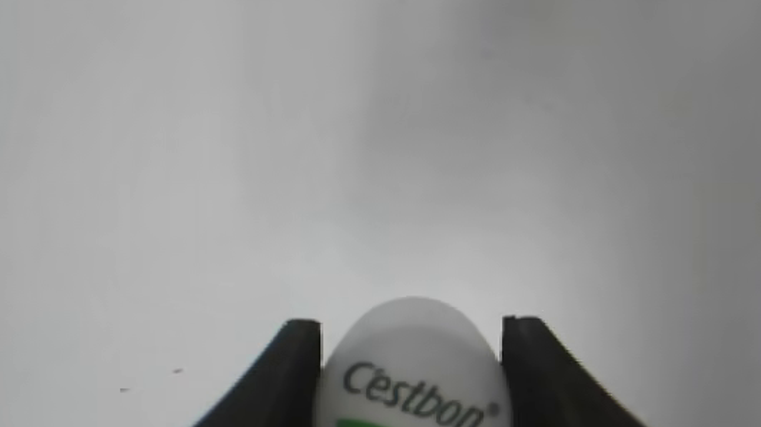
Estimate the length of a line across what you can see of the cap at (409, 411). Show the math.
Physical size ≈ 3.0 cm
Opposite edges: (315, 411), (509, 411)
Size in pixels = 509 − 315 = 194 px
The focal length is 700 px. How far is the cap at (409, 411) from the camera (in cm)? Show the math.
Distance = focal length × physical size ÷ size in pixels = 700 × 3.0 ÷ 194 = 10.8 cm
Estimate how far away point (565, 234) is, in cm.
18.4
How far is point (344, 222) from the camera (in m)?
0.191
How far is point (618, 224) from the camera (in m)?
0.181
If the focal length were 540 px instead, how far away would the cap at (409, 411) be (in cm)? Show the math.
Distance = focal length × physical size ÷ size in pixels = 540 × 3.0 ÷ 194 = 8.4 cm
